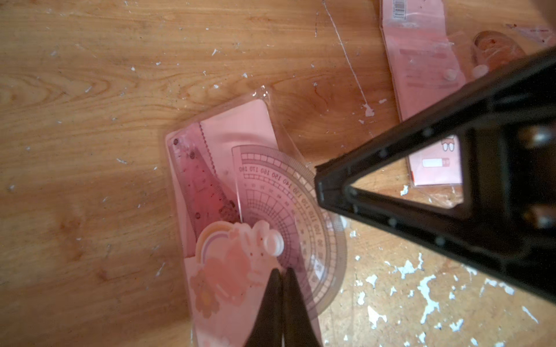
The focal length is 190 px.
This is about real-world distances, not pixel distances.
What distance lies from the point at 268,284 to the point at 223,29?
0.197 metres

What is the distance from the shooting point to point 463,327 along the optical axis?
6.24 inches

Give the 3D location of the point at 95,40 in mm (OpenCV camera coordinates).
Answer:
(-146, -94, 153)

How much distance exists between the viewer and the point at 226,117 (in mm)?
158

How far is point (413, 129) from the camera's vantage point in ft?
0.228

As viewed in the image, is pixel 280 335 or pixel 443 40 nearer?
pixel 280 335

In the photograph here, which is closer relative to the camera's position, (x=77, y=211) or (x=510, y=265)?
(x=510, y=265)

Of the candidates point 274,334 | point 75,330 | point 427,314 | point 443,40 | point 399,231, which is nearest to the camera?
point 274,334

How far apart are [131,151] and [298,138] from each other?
0.127 m

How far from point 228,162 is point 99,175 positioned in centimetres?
8.6

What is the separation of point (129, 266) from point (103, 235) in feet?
0.084

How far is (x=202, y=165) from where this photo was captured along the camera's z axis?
0.147 metres

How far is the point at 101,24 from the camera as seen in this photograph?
0.515ft

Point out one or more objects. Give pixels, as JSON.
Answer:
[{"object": "protractor", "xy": [289, 197]}]

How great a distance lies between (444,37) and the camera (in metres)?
0.225

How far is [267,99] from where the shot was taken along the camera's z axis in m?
0.170

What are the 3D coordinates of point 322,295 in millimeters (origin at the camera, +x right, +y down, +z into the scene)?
(30, 86, 140)

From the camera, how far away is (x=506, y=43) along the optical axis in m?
0.256
